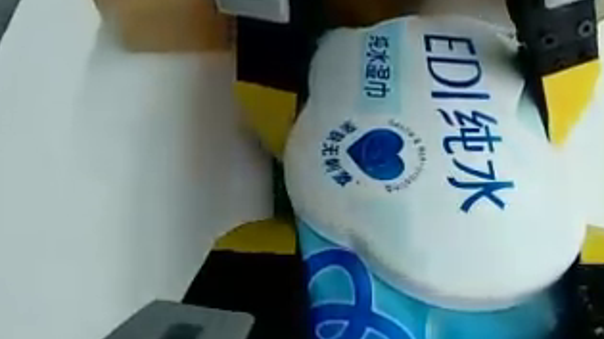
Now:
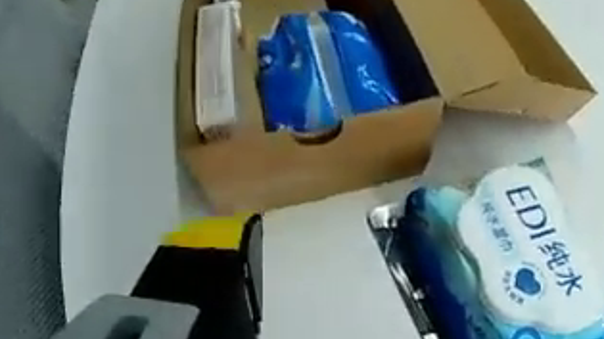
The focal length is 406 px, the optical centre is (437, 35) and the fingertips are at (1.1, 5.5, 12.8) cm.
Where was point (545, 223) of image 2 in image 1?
[474, 84]
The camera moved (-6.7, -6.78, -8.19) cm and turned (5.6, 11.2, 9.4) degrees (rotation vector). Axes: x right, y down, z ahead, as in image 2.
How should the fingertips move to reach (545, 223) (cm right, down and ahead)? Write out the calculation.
In image 1: (474, 84)
Lens distortion: too large to triangulate
Depth by eye ≈ 21.0 cm
Right of the camera ≈ 6.2 cm
Down from the camera ≈ 10.8 cm
Offset = (right, down, depth) - fingertips = (6.2, 10.8, 21.0) - (1.1, 5.5, 12.8) = (5.1, 5.3, 8.2) cm
Between the fingers? no
